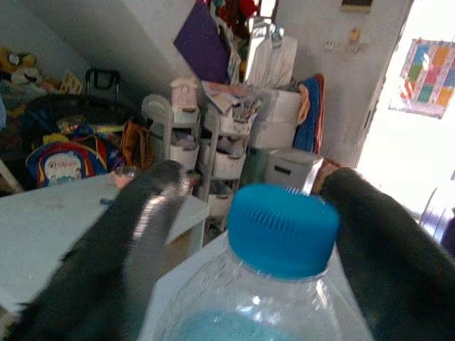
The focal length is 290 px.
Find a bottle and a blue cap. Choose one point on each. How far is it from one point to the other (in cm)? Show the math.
Bottle: at (272, 305), depth ~ 8.0 cm
Blue cap: at (281, 230), depth ~ 7.2 cm
Offset in the image plane ~ 2.3 cm
Depth offset = 8.0 - 7.2 = 0.8 cm
Straight-line distance = sqrt(offset in the image plane**2 + depth offset**2) = sqrt(2.3**2 + 0.8**2) = 2.4 cm
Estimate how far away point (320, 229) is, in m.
0.072
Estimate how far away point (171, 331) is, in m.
0.099
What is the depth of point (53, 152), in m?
1.268
